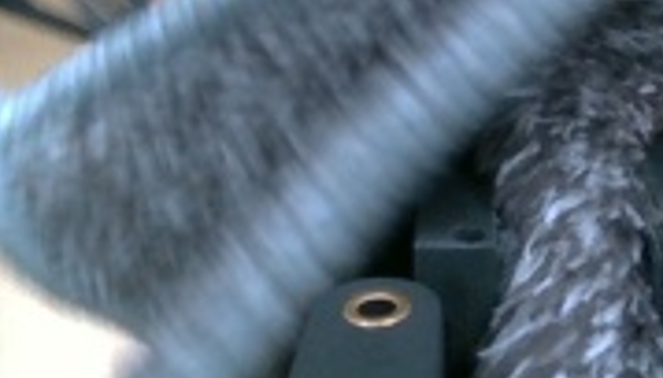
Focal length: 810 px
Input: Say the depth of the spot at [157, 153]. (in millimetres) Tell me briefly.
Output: Close to 87 mm.
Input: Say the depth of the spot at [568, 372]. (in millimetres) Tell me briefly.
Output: Close to 63 mm.
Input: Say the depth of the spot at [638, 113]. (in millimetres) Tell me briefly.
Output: Close to 81 mm.
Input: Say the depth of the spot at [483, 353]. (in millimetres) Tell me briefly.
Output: Close to 70 mm.
